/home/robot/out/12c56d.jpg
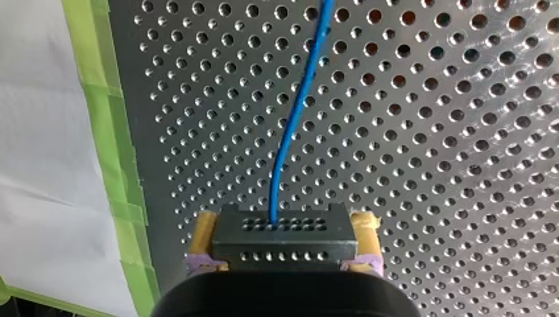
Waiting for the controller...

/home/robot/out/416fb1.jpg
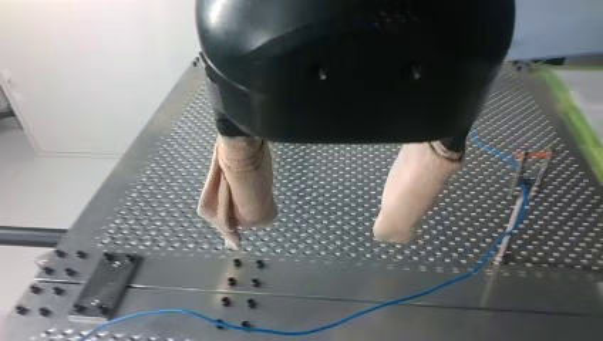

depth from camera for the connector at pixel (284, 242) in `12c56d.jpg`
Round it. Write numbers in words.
Eleven centimetres
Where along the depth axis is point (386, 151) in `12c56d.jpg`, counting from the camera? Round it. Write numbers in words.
Twenty-nine centimetres
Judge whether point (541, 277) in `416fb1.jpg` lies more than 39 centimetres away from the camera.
Yes
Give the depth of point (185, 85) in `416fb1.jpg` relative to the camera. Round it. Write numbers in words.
Ninety-eight centimetres
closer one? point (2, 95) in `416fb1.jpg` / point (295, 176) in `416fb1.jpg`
Point (295, 176) in `416fb1.jpg`
